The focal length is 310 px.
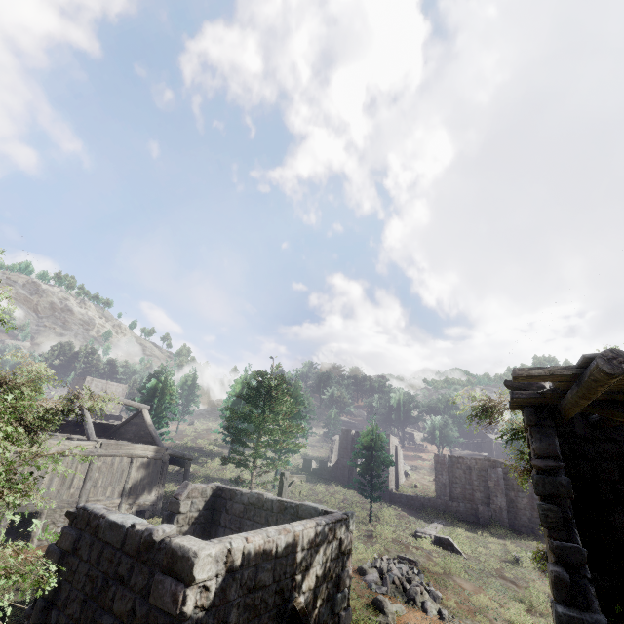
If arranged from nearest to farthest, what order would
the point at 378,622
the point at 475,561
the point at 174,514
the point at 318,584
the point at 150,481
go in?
1. the point at 318,584
2. the point at 174,514
3. the point at 378,622
4. the point at 150,481
5. the point at 475,561

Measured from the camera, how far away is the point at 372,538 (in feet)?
72.0

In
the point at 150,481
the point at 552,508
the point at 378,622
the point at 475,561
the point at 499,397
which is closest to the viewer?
the point at 552,508

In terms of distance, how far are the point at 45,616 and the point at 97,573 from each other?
1616 mm

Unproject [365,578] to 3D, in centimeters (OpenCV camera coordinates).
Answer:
(267, 1337, 1565)

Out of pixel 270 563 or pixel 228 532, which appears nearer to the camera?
pixel 270 563

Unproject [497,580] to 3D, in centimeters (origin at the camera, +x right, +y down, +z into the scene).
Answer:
(1179, 1706, 1981)

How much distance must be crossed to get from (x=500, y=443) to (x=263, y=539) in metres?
84.5

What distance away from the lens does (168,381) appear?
32438 mm

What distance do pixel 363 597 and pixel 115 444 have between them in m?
16.1

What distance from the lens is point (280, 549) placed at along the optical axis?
655 centimetres

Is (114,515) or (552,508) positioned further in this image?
(114,515)

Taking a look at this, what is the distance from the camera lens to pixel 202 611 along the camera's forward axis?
489cm

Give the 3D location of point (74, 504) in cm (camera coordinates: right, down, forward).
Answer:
(-1294, 1049, 1700)

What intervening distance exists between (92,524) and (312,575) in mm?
5000

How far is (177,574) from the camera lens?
16.1 ft

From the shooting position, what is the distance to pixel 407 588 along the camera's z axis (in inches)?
594

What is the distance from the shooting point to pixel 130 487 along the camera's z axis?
1952 cm

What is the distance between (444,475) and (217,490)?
2924cm

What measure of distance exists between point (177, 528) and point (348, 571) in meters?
5.80

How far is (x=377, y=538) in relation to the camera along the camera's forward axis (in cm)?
2195

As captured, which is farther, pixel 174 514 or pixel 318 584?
pixel 174 514

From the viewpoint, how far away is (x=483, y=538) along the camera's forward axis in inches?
1031
